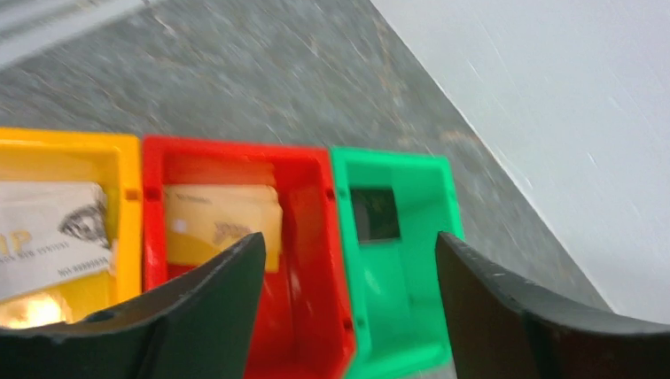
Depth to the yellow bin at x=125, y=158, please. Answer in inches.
8.4 inches.
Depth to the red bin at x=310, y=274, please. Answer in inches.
11.1 inches.
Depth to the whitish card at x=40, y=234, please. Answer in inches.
9.3 inches.
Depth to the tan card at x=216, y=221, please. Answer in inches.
11.5 inches.
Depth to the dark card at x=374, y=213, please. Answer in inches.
14.2 inches.
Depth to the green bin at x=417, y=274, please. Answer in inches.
14.0 inches.
